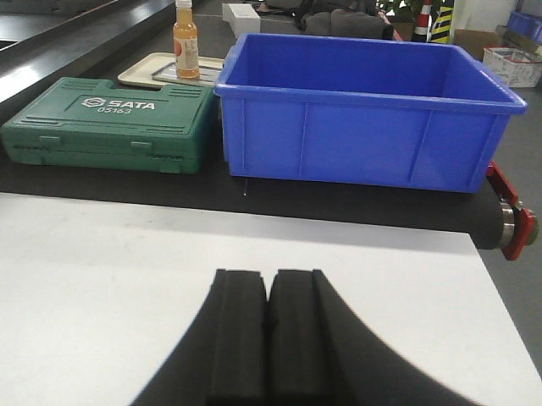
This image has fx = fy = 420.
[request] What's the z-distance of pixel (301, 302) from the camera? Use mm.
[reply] From the viewpoint of this photo, pixel (301, 302) is 99mm away.
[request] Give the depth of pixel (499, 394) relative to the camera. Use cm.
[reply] Seen from the camera, pixel (499, 394) lies at a depth of 46.4cm.
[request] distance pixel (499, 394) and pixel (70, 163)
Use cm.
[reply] Pixel (70, 163) lies at a distance from pixel (499, 394) of about 71.9cm.
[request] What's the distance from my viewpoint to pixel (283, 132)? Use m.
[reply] Pixel (283, 132) appears at a camera distance of 0.688m.
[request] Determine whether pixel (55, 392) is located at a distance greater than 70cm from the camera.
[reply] No.
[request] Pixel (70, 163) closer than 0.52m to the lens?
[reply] No.
